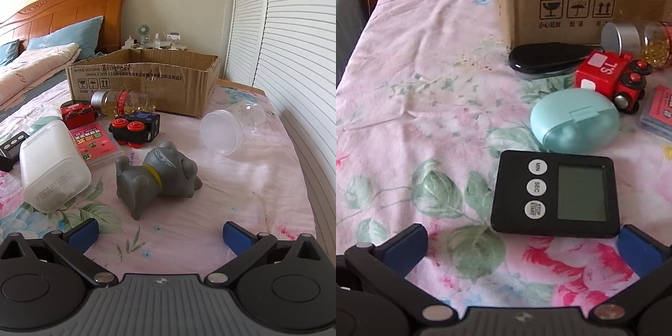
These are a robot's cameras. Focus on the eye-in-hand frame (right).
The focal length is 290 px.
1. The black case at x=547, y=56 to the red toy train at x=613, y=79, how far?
approx 6.7 cm
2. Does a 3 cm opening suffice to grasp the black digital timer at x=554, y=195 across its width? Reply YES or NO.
NO.
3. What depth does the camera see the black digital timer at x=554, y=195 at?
Somewhere near 15.6 cm.
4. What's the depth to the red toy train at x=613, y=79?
Estimated at 19.0 cm.
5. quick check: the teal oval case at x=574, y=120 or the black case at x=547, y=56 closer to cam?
Looks like the teal oval case.
